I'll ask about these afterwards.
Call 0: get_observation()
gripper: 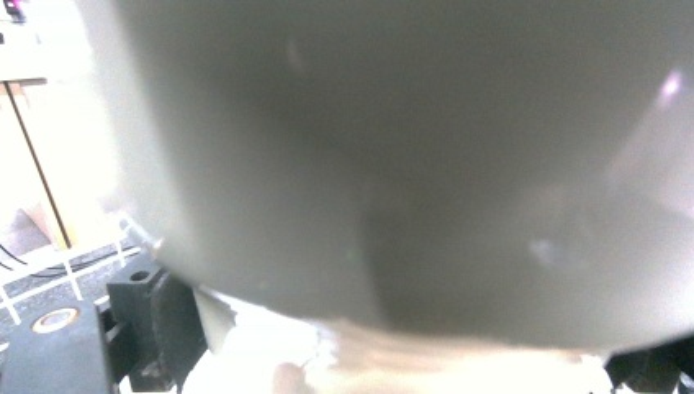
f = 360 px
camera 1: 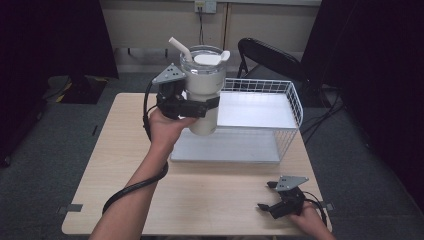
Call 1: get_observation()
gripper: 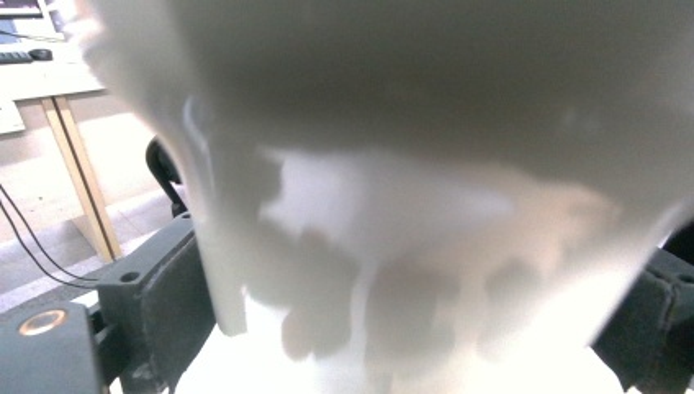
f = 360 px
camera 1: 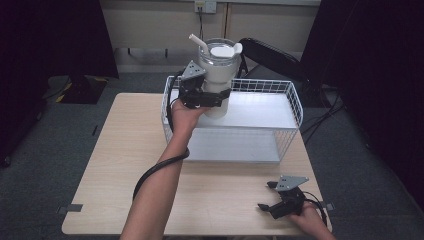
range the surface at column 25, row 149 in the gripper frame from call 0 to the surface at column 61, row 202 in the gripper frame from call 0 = 0.23 m
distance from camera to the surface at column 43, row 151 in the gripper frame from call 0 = 1.24 m
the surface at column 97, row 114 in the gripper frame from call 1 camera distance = 1.23 m
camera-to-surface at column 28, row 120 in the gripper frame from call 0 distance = 1.18 m
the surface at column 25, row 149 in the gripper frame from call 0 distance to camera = 1.21 m
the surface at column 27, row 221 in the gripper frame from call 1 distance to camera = 1.21 m
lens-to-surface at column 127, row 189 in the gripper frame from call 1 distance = 1.40 m
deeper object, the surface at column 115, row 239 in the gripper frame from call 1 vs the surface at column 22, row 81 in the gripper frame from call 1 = the surface at column 115, row 239 in the gripper frame from call 1
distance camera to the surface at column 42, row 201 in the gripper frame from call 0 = 1.30 m
